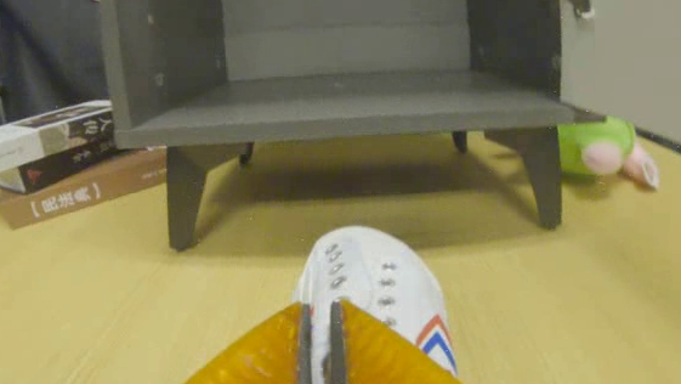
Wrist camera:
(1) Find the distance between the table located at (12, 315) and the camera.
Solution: Maybe 8.6 inches.
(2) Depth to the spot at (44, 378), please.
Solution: Its depth is about 6.6 inches.
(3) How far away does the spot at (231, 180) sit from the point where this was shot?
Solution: The depth is 19.6 inches.
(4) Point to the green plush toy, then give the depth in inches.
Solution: (601, 147), 14.8 inches
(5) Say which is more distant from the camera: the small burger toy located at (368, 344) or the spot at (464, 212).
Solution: I can't see the small burger toy here.
